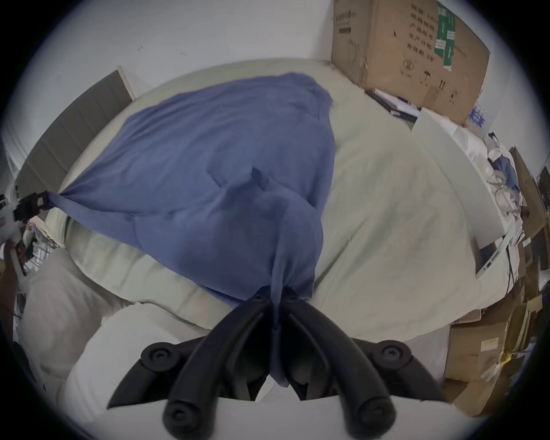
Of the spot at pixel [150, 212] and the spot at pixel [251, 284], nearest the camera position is the spot at pixel [251, 284].
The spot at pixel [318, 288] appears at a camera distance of 12 centimetres.
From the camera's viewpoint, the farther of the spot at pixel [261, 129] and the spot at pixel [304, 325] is the spot at pixel [261, 129].
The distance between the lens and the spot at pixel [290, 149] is 19 centimetres.
